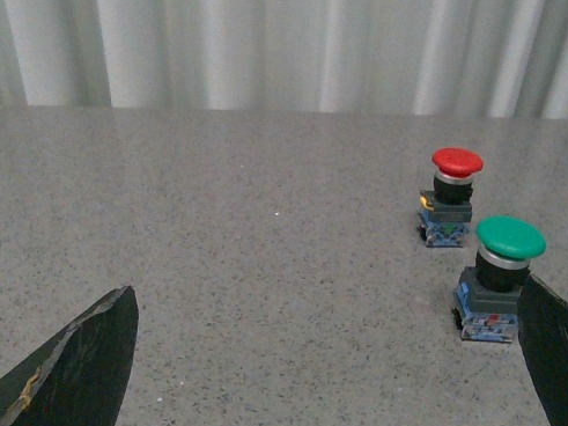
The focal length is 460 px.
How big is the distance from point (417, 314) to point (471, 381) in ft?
0.185

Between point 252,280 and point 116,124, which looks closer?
point 252,280

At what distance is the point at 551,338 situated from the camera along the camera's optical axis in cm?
8.8

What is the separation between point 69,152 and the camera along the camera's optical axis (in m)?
0.519

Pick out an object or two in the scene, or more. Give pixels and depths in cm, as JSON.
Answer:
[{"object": "red button", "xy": [451, 195], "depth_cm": 35.2}, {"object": "green button", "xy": [503, 278], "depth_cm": 26.3}]

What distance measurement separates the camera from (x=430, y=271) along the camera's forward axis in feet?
1.148

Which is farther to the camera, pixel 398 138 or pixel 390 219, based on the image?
pixel 398 138

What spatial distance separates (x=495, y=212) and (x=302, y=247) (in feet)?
0.632

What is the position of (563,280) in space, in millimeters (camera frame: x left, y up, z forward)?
(-210, -51, 348)

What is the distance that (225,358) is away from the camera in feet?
0.891

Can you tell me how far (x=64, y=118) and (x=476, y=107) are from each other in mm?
582

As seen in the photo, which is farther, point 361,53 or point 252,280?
point 361,53

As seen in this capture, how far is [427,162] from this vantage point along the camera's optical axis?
523 mm

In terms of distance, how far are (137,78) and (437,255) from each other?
48.1 cm

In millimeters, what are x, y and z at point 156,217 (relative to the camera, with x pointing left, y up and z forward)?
(112, -3, 404)

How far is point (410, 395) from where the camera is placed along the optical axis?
25.5cm

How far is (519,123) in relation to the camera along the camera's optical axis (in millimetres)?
651

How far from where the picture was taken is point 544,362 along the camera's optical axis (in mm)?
91
